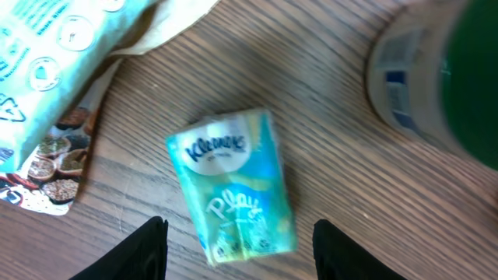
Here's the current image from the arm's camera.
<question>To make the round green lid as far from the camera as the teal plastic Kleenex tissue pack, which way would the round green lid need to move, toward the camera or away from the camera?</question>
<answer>Away from the camera.</answer>
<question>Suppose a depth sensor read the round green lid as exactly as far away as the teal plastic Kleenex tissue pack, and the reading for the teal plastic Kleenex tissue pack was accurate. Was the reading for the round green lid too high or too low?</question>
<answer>Too high.</answer>
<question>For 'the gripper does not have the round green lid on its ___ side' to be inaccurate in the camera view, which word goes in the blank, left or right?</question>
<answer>Right.</answer>
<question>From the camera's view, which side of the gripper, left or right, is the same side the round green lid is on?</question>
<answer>Right.</answer>
